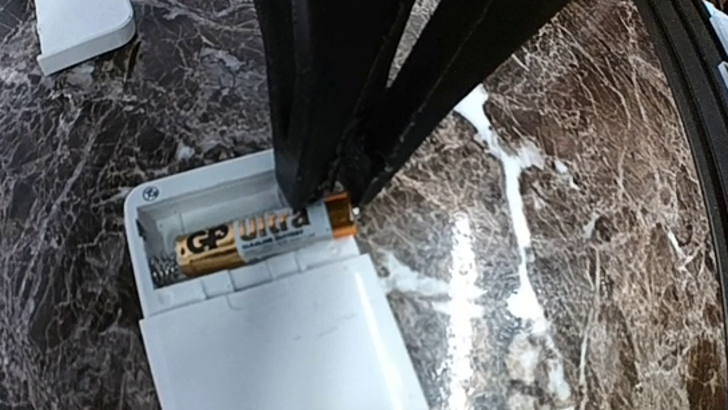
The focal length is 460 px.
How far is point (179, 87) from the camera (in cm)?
13.8
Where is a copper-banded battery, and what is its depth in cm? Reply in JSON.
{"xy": [262, 235], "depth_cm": 10.2}
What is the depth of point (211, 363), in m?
0.092
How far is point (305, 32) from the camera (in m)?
0.062
